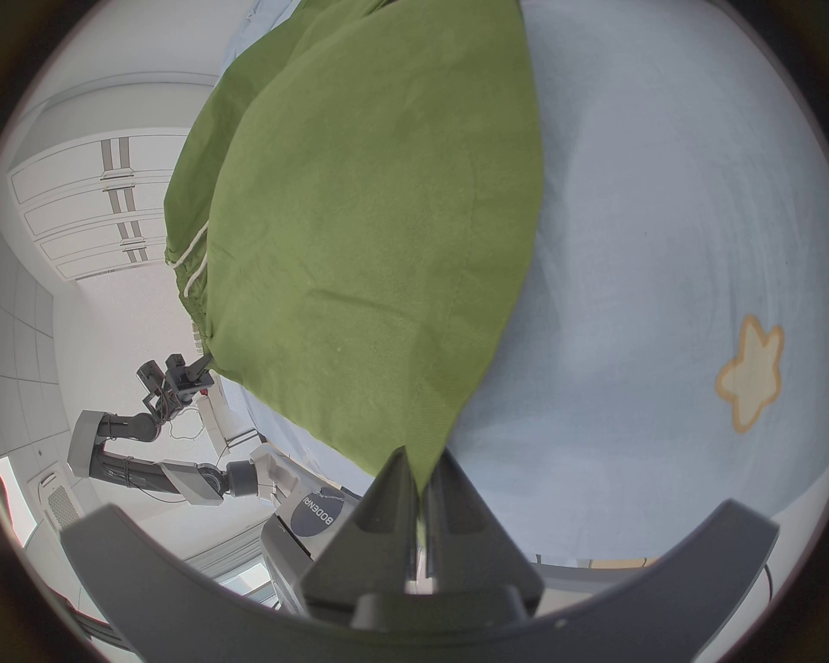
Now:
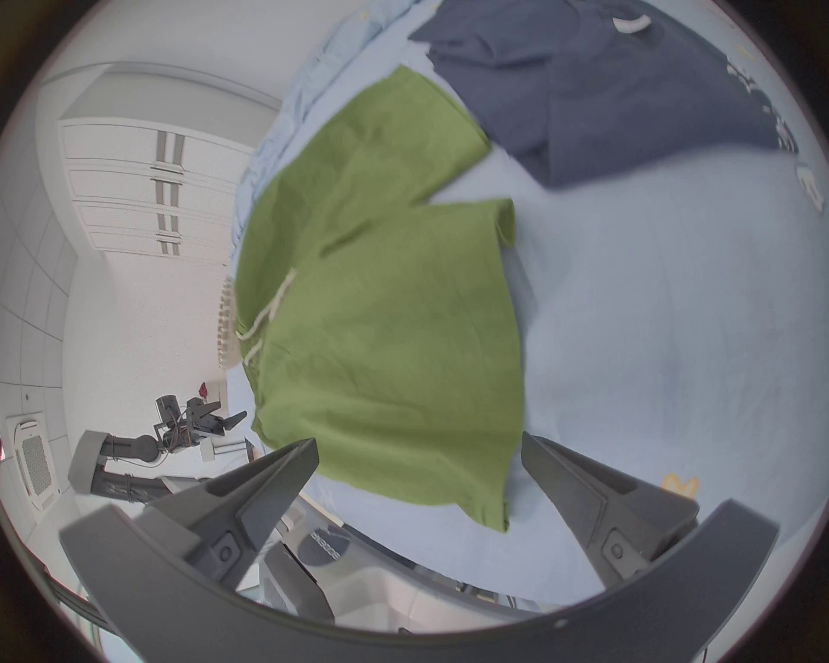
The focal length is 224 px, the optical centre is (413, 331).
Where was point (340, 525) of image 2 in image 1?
[336, 486]
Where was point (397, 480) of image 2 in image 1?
[356, 410]
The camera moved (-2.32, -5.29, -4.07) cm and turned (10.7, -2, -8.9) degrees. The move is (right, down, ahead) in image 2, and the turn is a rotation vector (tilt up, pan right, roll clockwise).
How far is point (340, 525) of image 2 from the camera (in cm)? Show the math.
Same point in image 1: (336, 486)
Lens distortion: too large to triangulate
Depth by eye ≈ 25.7 cm
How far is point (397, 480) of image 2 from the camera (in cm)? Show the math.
Same point in image 1: (356, 410)
Lens distortion: too large to triangulate
Depth by eye ≈ 15.1 cm
